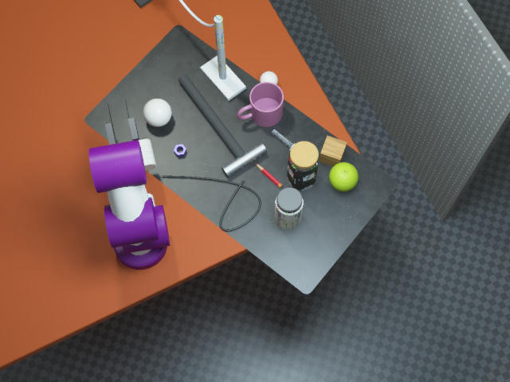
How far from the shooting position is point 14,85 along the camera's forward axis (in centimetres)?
207.6

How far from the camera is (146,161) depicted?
6.143 ft

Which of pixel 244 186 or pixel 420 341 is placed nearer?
pixel 244 186

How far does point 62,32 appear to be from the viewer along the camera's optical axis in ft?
6.985

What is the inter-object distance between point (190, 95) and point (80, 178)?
326mm

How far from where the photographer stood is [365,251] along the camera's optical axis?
2.580 meters

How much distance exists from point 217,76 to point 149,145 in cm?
28.7

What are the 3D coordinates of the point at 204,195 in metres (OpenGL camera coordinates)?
(-0.116, -0.010, -1.970)

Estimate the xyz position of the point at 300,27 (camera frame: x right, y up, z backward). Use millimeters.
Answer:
(151, 548, -2864)

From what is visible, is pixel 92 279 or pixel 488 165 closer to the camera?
pixel 92 279

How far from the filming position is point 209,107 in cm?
202.8

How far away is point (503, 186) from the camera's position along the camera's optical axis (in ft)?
8.711

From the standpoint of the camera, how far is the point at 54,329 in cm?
186.0

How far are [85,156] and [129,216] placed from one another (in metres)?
0.338

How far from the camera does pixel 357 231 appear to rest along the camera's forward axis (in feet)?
6.354

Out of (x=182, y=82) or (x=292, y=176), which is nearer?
(x=292, y=176)

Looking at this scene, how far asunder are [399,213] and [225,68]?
2.850 feet
